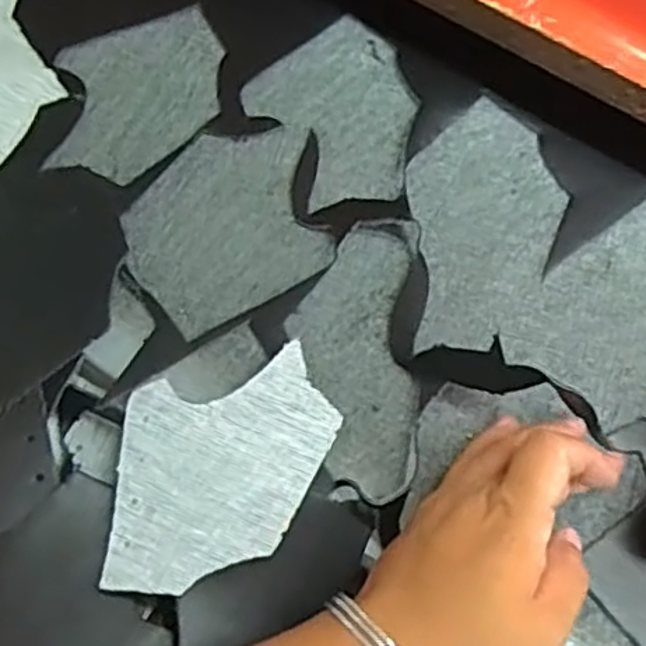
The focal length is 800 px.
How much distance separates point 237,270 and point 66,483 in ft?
0.468

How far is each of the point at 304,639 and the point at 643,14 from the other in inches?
13.69

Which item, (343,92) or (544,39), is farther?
(343,92)

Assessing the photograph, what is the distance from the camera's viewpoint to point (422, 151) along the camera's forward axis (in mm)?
475

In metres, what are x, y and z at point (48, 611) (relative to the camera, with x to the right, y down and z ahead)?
(-0.130, 0.137, 0.381)

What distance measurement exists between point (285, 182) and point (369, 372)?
0.413 ft

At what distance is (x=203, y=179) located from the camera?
0.462 metres

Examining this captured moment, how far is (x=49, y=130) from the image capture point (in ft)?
1.531

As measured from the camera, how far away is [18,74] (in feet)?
1.535

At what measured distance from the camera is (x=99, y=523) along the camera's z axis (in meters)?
0.399

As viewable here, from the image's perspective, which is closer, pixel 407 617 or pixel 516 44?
pixel 407 617

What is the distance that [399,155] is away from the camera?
18.64 inches

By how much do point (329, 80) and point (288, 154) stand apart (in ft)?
0.198

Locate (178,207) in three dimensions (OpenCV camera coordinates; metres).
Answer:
(-0.083, -0.066, 0.455)

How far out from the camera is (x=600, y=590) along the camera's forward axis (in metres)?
0.384

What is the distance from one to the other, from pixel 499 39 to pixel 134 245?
0.782 ft

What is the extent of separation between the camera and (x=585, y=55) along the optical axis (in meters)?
0.429

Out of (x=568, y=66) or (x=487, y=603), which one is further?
(x=568, y=66)

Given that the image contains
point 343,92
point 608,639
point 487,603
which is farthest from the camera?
point 343,92

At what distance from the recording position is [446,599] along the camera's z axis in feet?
1.064

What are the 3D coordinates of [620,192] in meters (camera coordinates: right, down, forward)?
(0.176, -0.078, 0.472)

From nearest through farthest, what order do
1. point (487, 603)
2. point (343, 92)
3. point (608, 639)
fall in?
1. point (487, 603)
2. point (608, 639)
3. point (343, 92)

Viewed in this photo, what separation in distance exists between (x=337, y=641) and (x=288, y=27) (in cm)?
39.6
